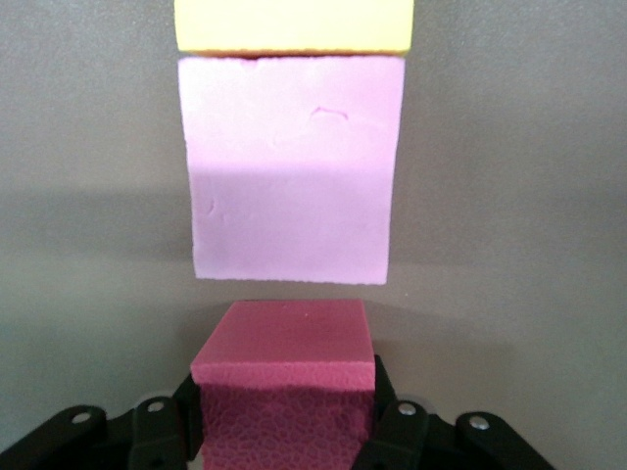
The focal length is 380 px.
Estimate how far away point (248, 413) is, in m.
0.122
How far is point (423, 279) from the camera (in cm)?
17.0
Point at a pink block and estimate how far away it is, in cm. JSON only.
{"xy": [291, 165], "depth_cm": 10.2}
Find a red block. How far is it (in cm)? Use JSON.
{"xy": [283, 343], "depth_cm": 13.2}
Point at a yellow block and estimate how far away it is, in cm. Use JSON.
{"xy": [293, 24], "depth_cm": 9.2}
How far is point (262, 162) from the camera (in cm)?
10.2
